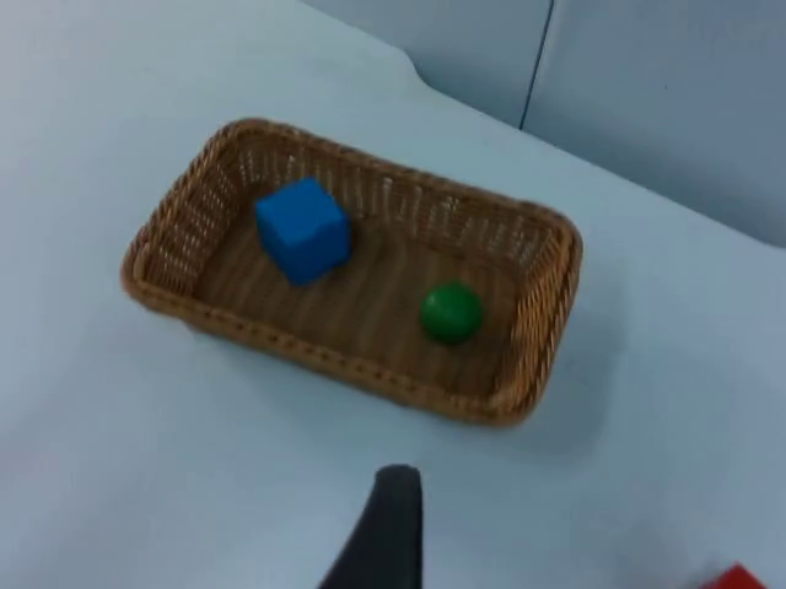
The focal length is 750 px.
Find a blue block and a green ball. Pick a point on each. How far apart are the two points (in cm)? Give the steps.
Blue block: at (301, 223), depth ≈ 54.6 cm
Green ball: at (451, 312), depth ≈ 52.7 cm
Offset across the image ≈ 12.6 cm
Depth offset = 54.6 − 52.7 = 1.9 cm
Total distance = √(offset across the image² + depth offset²) = √(12.6² + 1.9²) = 12.7 cm
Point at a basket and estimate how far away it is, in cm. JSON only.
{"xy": [426, 230], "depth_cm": 60.3}
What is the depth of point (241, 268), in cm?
58.9
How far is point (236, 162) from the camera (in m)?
0.604
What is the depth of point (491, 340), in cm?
56.0
